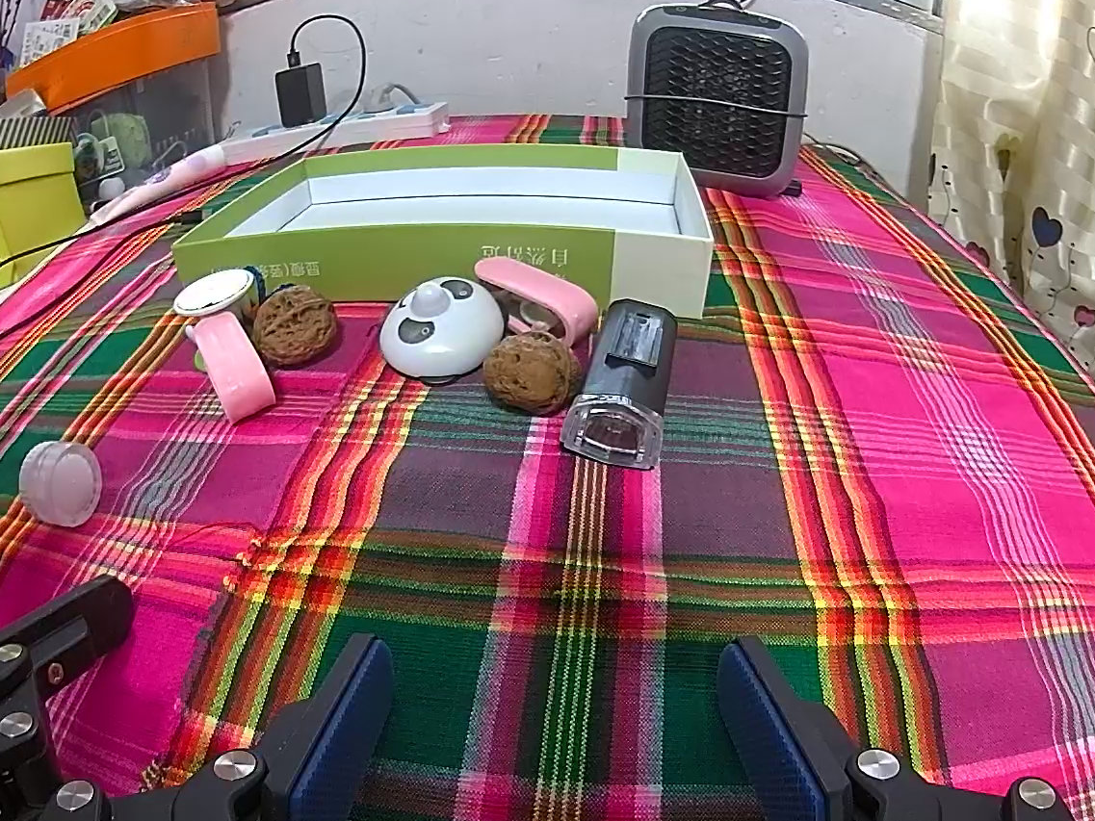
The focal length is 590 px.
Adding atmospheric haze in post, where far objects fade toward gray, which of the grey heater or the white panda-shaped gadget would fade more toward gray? the grey heater
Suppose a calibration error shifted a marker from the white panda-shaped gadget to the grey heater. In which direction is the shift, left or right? right
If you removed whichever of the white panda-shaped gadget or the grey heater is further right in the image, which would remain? the white panda-shaped gadget
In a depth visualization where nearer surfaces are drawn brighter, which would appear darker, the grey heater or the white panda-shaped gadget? the grey heater
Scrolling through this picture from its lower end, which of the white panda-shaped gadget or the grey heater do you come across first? the white panda-shaped gadget
